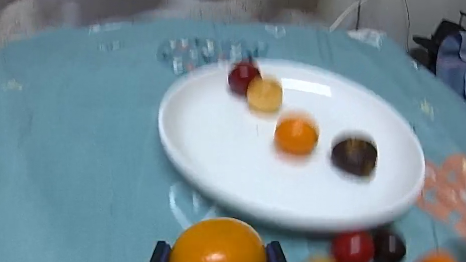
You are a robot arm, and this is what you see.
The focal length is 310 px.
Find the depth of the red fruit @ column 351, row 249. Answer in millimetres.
181 millimetres.
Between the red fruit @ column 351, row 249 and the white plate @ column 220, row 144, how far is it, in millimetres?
152 millimetres.
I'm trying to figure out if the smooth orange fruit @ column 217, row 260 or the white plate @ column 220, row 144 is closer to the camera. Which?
The smooth orange fruit.
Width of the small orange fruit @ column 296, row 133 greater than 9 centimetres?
Nope.
